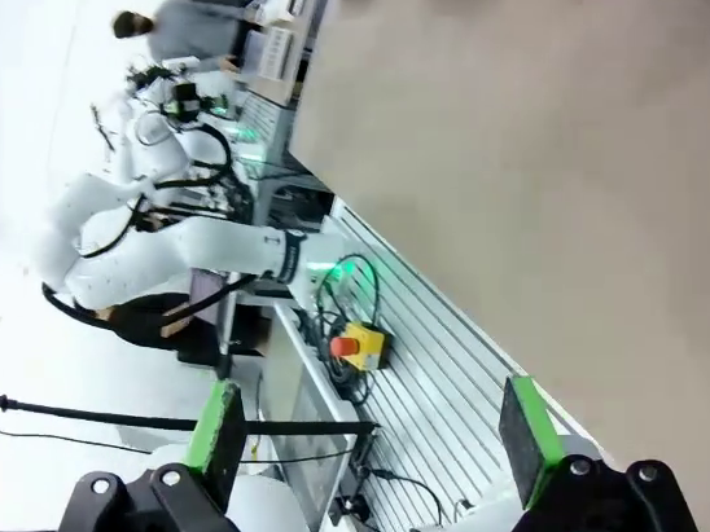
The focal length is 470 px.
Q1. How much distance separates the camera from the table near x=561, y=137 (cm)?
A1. roughly 38.5 centimetres

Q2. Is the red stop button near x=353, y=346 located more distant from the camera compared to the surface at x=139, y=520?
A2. yep

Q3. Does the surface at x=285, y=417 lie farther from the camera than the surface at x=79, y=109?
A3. nope

